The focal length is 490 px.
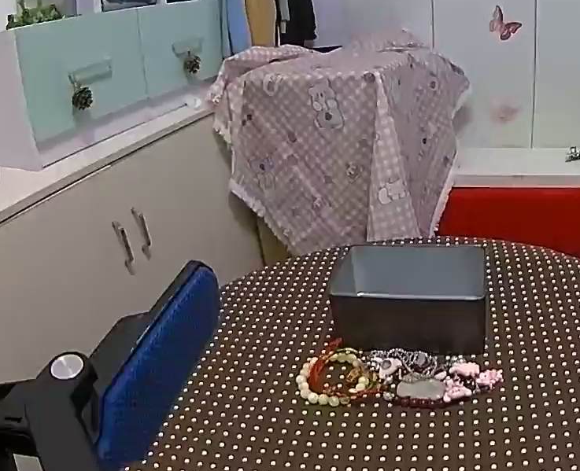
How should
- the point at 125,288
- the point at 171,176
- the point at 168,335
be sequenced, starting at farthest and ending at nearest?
1. the point at 171,176
2. the point at 125,288
3. the point at 168,335

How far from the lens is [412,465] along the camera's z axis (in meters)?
0.34

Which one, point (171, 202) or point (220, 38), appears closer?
point (171, 202)

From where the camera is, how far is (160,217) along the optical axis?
1157mm

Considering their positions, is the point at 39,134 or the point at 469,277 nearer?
the point at 469,277

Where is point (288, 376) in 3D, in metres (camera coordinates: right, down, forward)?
(-0.006, 0.134, 0.452)

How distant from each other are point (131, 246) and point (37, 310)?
292 mm

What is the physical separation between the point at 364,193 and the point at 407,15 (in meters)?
0.87

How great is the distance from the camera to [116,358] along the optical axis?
9.1 cm

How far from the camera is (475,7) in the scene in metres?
1.56

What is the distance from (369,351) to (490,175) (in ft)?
4.21

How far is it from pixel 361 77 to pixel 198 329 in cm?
112.6

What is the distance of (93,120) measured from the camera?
1.05 m

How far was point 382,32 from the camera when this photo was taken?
1745mm

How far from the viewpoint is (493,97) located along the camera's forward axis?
1691 mm

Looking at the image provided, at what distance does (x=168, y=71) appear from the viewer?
4.072 feet

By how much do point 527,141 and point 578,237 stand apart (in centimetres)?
46.5

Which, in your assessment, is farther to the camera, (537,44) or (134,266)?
(537,44)

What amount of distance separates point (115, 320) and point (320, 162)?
669mm

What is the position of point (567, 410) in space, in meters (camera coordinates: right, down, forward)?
(0.213, 0.157, 0.337)

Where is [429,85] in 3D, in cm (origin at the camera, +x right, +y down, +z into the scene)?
(43.9, -47.7, 145.5)

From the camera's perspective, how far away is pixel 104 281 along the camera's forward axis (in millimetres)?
999

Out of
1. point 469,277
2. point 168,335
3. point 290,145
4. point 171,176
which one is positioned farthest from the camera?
point 290,145
